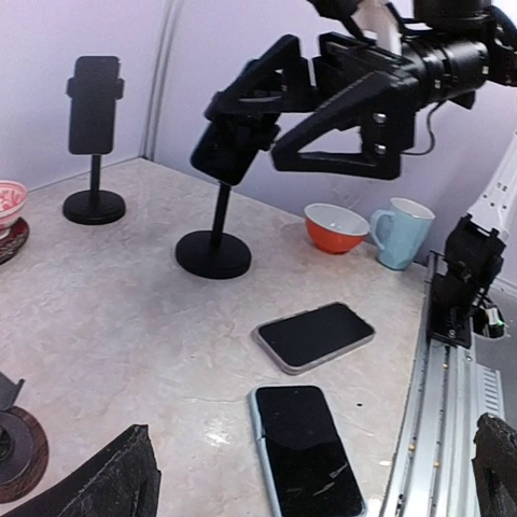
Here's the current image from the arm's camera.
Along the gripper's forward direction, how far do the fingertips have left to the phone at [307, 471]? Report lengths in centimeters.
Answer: About 11.4 centimeters.
